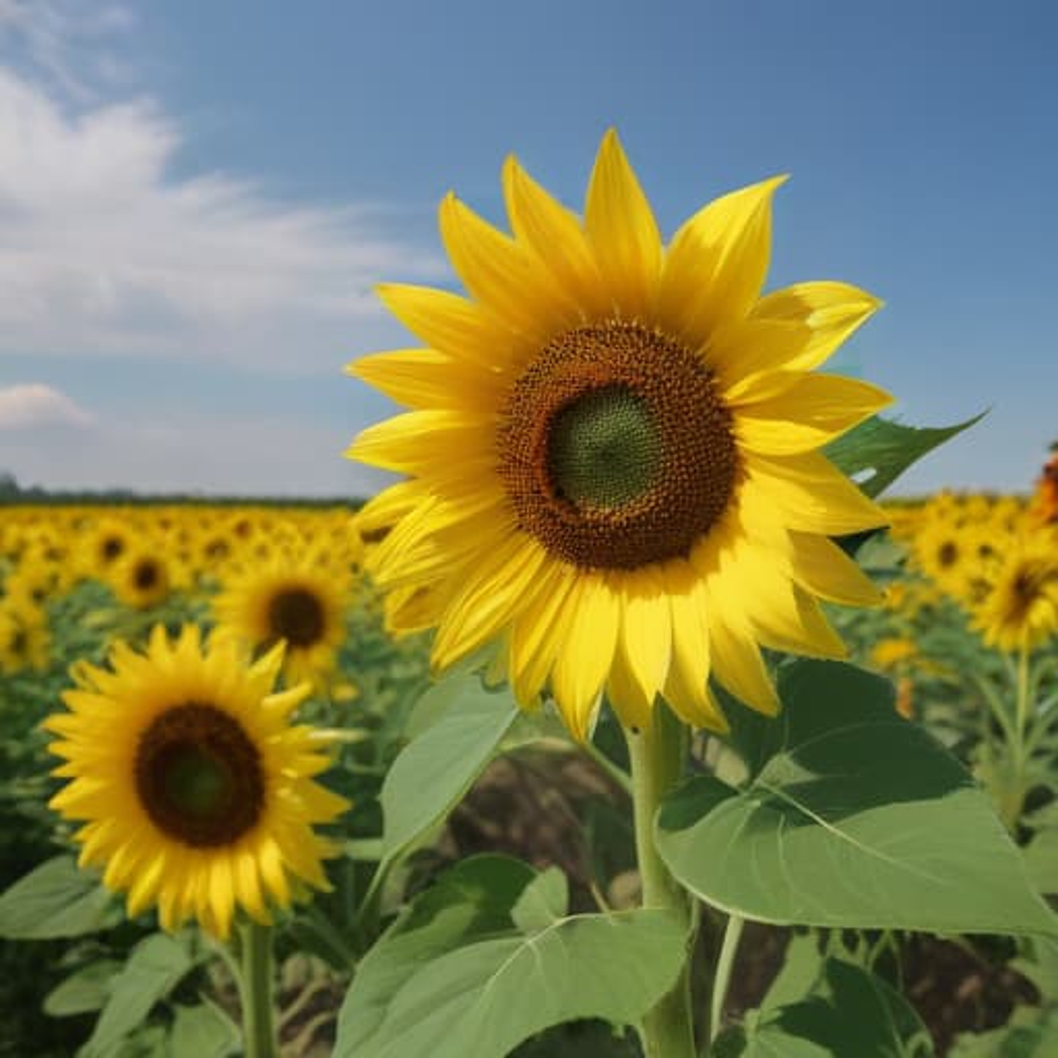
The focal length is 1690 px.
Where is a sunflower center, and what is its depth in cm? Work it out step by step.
Location: (616, 447)
Edges: (581, 327), (651, 561)
Apparent span = sqrt((651 - 581)**2 + (561 - 327)**2) = 244 px
Real span ~ 8.3 cm
Distance = focal length * real span / apparent span = 1690 * 8.3 / 244 = 57.5 cm
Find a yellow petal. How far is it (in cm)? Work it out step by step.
Location: (623, 232)
Edges: (606, 135), (641, 319)
Apparent span = sqrt((641 - 606)**2 + (319 - 135)**2) = 187 px
Real span ~ 5.9 cm
Distance = focal length * real span / apparent span = 1690 * 5.9 / 187 = 53.3 cm
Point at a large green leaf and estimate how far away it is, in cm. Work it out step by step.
Location: (432, 932)
Edges: (339, 1019), (519, 860)
Apparent span = sqrt((519 - 339)**2 + (1019 - 860)**2) = 240 px
Real span ~ 8.4 cm
Distance = focal length * real span / apparent span = 1690 * 8.4 / 240 = 59.1 cm
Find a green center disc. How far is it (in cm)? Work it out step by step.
Location: (604, 449)
Edges: (583, 505), (627, 387)
Apparent span = sqrt((627 - 583)**2 + (505 - 387)**2) = 126 px
Real span ~ 4.3 cm
Distance = focal length * real span / apparent span = 1690 * 4.3 / 126 = 57.7 cm
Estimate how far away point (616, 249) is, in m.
0.539
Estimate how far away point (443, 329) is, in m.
0.565
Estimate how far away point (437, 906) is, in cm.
59.9
